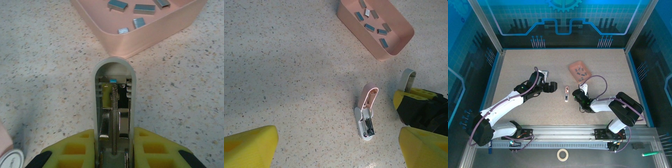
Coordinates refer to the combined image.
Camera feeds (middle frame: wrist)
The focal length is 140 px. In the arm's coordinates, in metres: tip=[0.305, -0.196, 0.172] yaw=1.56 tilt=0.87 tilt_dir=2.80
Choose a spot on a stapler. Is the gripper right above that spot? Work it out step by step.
Stapler: at (407, 79)
Where the gripper would land: (305, 132)
Offset right in the image ≈ 0.181 m
Offset up in the image ≈ 0.097 m
Image right, in the arm's axes = (cos(yaw), sin(yaw)) = (cos(1.56), sin(1.56)) = (0.011, 1.000)
Image up, in the arm's axes = (-sin(yaw), cos(yaw)) = (-1.000, 0.011)
Move = offset right * image right + offset up * image up = 0.181 * (0.011, 1.000) + 0.097 * (-1.000, 0.011) = (-0.095, 0.182) m
Target = tip + move = (0.305, -0.196) + (-0.095, 0.182) = (0.210, -0.014) m
Distance to move = sqrt((-0.095)^2 + 0.182^2) = 0.205 m
Lined up (within 0.02 m)? 0.205 >= 0.02, so no
